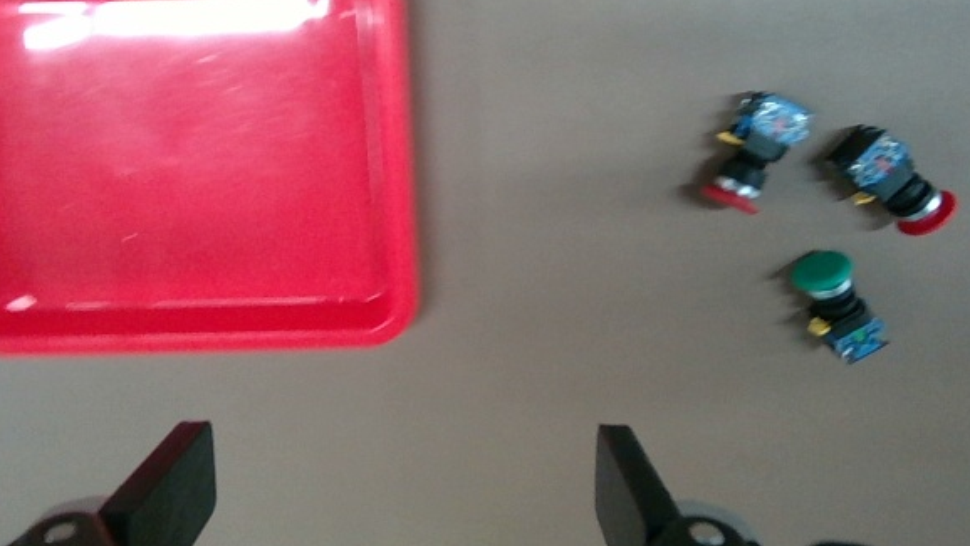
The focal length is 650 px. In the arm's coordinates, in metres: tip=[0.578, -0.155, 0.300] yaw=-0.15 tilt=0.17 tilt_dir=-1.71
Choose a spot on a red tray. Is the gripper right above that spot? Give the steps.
Red tray: at (393, 143)
Where the gripper would land: (430, 195)
Gap right in the picture: about -0.022 m
Gap up in the picture: about 0.041 m
Picture right, in the arm's axes = (cos(yaw), sin(yaw)) = (cos(-0.15), sin(-0.15)) = (0.989, -0.149)
Picture up, in the arm's axes = (-sin(yaw), cos(yaw)) = (0.149, 0.989)
Move = gap right * picture right + gap up * picture up = -0.022 * (0.989, -0.149) + 0.041 * (0.149, 0.989) = (-0.016, 0.044) m
New position = tip + move = (0.578, -0.155) + (-0.016, 0.044) = (0.562, -0.111) m
Distance to move = sqrt((-0.016)^2 + 0.044^2) = 0.047 m
Lined up (within 0.02 m)? 0.047 >= 0.02, so no
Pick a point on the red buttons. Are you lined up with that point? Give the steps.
Red buttons: at (752, 152)
Where the gripper would land: (430, 195)
Gap right in the picture: about 0.211 m
Gap up in the picture: about 0.031 m
Picture right, in the arm's axes = (cos(yaw), sin(yaw)) = (cos(-0.15), sin(-0.15)) = (0.989, -0.149)
Picture up, in the arm's axes = (-sin(yaw), cos(yaw)) = (0.149, 0.989)
Move = gap right * picture right + gap up * picture up = 0.211 * (0.989, -0.149) + 0.031 * (0.149, 0.989) = (0.213, -0.001) m
New position = tip + move = (0.578, -0.155) + (0.213, -0.001) = (0.791, -0.156) m
Distance to move = sqrt(0.213^2 + (-0.001)^2) = 0.213 m
Lined up (within 0.02 m)? 0.213 >= 0.02, so no
